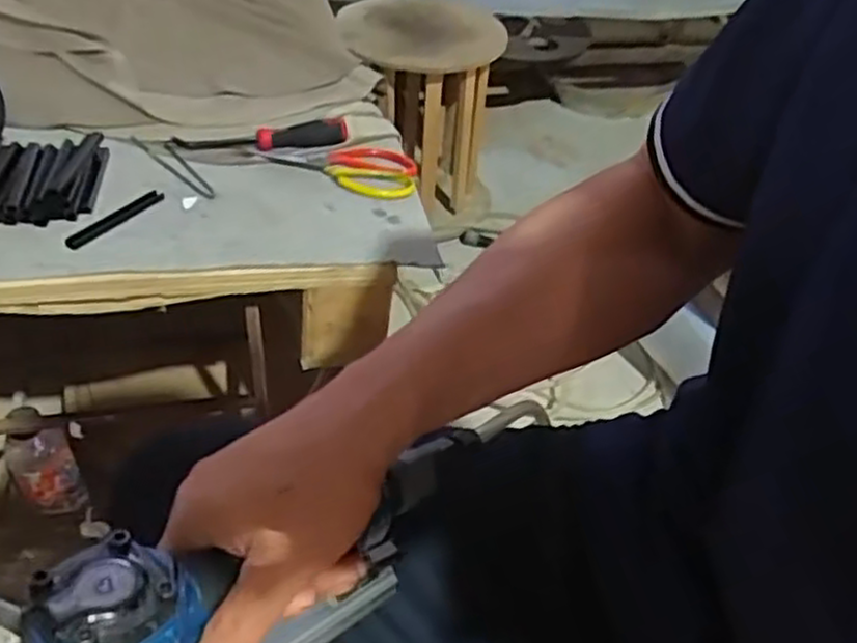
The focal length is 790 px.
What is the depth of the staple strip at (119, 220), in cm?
76.1
